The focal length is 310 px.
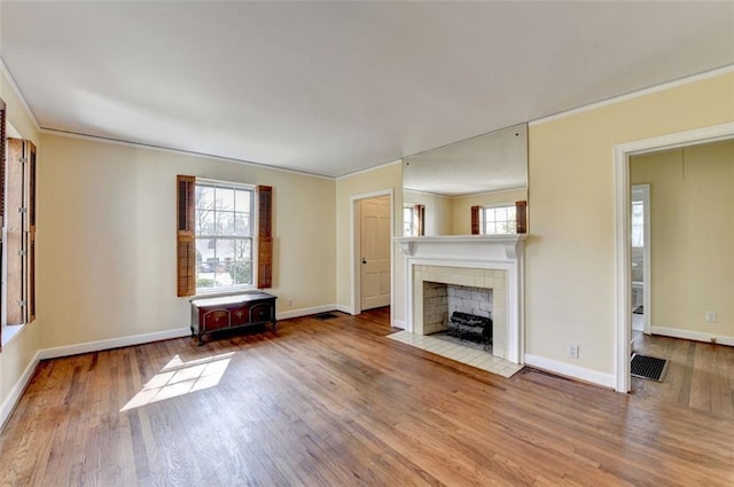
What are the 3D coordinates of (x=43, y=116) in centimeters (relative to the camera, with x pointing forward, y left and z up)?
(306, 317, 125)

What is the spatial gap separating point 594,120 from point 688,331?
3.22 metres

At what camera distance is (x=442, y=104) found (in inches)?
112

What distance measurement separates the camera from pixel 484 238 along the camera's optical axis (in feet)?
11.2

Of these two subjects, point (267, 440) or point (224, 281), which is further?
point (224, 281)

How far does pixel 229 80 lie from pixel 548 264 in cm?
329

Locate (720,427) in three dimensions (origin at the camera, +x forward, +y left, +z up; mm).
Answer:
(2148, -2429, -1268)

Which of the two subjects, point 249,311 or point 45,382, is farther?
point 249,311

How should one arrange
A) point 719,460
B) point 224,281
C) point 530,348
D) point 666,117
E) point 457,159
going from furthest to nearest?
point 224,281 → point 457,159 → point 530,348 → point 666,117 → point 719,460

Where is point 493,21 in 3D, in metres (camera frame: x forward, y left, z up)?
(1.75, -0.71, 1.25)

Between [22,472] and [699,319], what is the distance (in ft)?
21.2

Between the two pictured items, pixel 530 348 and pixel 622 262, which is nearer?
pixel 622 262

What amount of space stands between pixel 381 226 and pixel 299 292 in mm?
2026

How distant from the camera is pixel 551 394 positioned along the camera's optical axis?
2.65 metres

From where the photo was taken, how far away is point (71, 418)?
2305 millimetres

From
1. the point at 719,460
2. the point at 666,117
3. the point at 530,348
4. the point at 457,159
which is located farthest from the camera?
the point at 457,159

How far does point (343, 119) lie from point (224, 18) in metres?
1.53

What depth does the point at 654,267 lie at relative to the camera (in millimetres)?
4211

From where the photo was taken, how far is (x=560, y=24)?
1.79 metres

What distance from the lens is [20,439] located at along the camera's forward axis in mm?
2055

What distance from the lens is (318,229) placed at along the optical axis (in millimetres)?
5699

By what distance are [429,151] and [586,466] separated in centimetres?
353

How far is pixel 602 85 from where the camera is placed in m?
2.47
